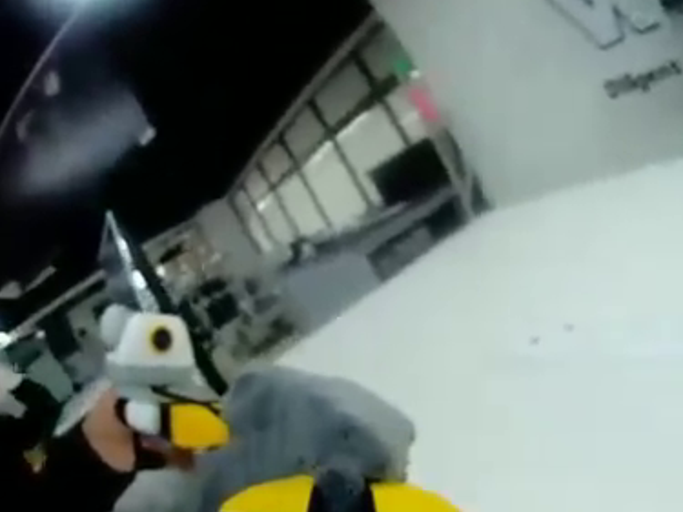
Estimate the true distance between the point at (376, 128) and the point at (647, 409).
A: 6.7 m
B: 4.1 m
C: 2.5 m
B
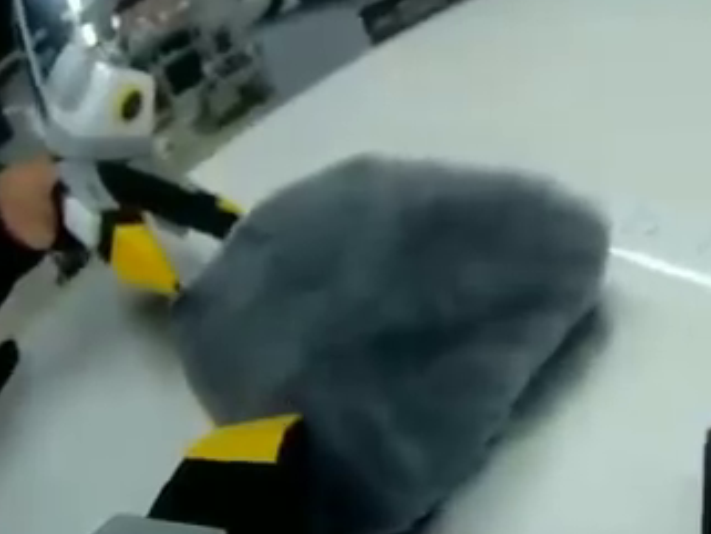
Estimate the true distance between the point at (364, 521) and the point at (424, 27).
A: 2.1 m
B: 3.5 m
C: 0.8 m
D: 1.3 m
C
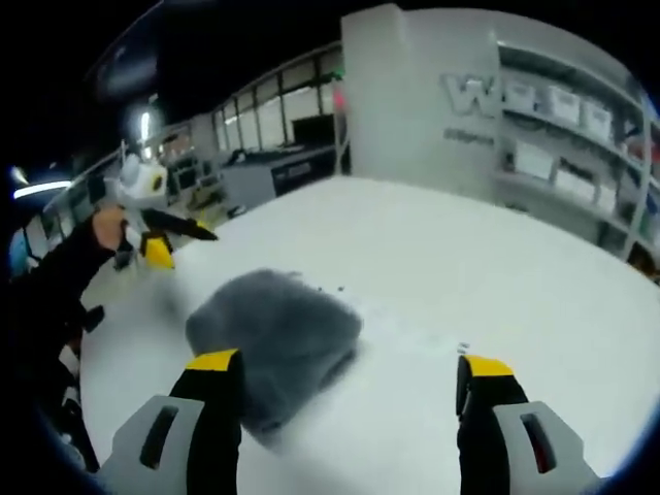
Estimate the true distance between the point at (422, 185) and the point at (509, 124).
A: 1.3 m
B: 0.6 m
A
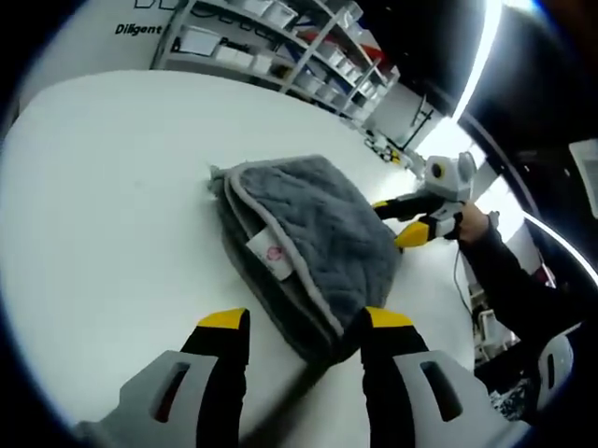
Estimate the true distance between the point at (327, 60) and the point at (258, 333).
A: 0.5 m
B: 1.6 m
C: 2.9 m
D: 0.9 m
C
